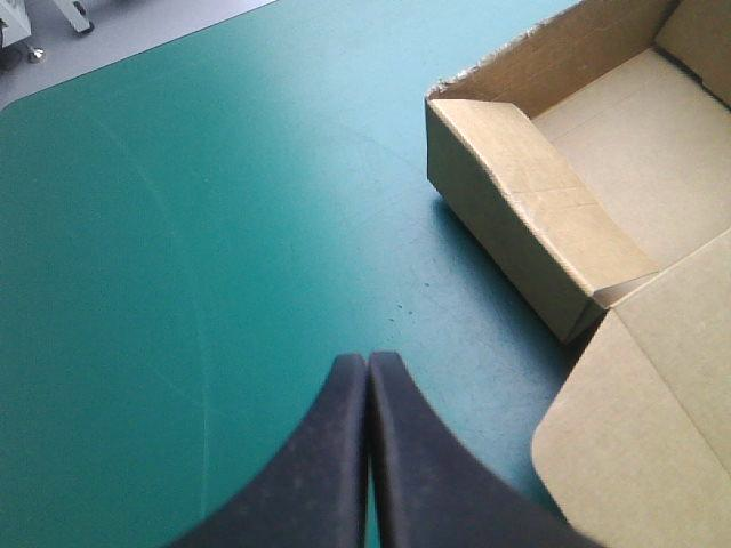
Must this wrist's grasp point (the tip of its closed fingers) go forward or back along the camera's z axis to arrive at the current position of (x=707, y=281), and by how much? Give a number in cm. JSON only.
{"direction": "forward", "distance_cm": 14.0}

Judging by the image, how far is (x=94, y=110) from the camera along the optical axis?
0.65 metres

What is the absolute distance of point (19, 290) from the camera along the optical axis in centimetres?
55.4

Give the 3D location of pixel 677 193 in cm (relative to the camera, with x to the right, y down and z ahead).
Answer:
(25.9, -4.3, 46.8)

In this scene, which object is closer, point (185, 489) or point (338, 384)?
point (338, 384)

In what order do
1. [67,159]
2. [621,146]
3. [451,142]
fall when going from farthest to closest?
[67,159]
[621,146]
[451,142]

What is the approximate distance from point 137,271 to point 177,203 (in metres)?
0.08

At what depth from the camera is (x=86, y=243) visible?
1.857 feet

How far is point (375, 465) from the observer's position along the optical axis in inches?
3.96

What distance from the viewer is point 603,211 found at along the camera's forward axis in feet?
1.41

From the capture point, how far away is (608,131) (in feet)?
1.66

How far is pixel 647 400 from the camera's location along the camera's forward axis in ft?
0.87

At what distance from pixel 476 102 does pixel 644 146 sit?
0.17 meters

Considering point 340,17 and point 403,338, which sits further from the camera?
point 340,17

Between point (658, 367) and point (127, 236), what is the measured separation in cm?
47.7

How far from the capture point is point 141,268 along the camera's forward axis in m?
0.54

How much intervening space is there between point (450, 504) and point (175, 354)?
464 millimetres

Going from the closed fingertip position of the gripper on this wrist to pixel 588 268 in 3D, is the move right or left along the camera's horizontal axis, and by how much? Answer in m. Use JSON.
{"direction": "right", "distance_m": 0.138}

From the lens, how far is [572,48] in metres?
0.46

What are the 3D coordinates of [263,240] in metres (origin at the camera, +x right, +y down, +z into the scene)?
(-0.093, -0.005, 0.530)

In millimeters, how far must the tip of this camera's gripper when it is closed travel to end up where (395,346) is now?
344

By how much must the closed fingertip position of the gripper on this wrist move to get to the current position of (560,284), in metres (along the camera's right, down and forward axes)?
(0.124, -0.007, 0.241)

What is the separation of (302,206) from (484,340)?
0.21 m

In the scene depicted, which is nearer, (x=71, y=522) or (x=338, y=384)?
(x=338, y=384)

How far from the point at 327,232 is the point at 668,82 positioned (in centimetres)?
33.8

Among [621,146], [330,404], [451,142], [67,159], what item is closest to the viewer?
[330,404]

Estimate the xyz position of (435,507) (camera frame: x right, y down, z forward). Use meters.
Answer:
(0.008, 0.030, 0.065)
